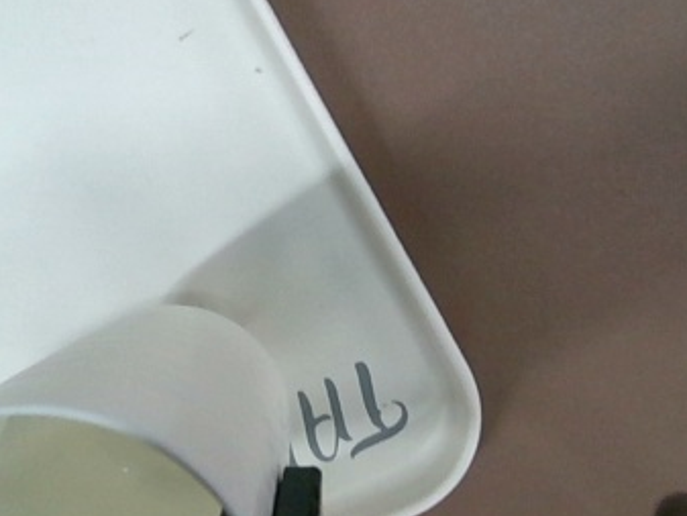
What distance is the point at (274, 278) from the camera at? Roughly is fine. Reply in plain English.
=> From where the picture was taken, the point at (274, 278) is about 22 cm away.
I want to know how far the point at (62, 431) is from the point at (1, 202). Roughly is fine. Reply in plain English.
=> The point at (1, 202) lies at a distance from the point at (62, 431) of about 7 cm.
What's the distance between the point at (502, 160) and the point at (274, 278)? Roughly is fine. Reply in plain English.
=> A straight line from the point at (502, 160) to the point at (274, 278) would be 7 cm long.
